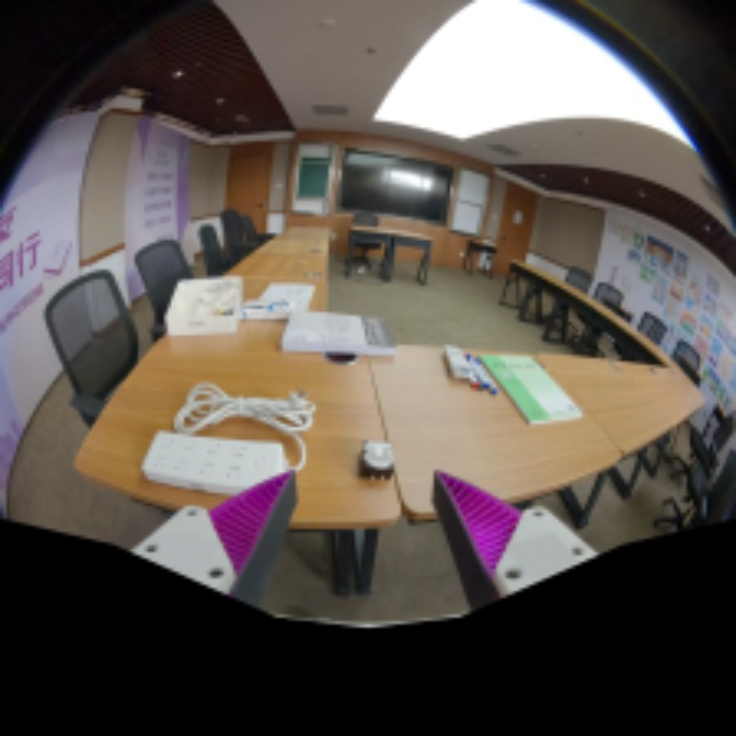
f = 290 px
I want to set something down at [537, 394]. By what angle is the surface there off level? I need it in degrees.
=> 1
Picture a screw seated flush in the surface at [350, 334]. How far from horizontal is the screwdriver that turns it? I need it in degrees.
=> 88
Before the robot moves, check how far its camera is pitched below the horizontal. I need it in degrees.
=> 32
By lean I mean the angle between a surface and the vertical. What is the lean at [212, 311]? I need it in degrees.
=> 63
